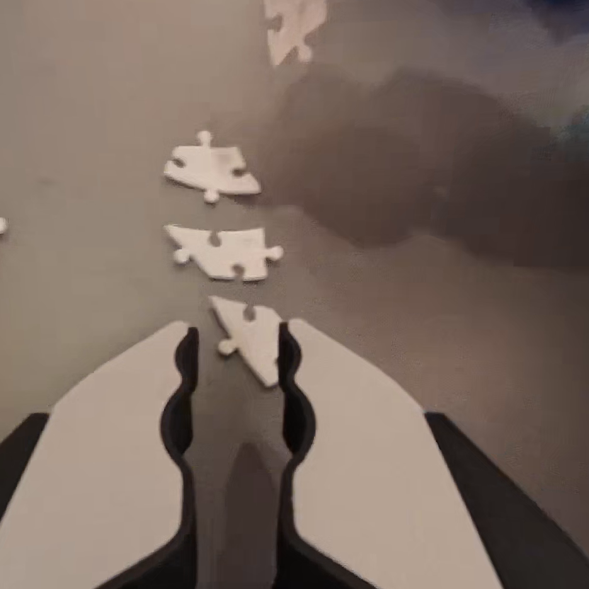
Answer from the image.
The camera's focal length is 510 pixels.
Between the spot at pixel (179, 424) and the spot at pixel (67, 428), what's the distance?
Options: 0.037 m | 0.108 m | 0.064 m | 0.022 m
0.022 m
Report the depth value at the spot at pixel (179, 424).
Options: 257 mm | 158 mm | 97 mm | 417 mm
97 mm
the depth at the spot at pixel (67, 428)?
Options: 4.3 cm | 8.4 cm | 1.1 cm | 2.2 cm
8.4 cm
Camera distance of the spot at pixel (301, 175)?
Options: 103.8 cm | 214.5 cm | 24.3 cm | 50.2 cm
24.3 cm
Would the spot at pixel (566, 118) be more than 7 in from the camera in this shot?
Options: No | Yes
Yes
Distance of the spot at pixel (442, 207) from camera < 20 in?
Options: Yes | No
Yes
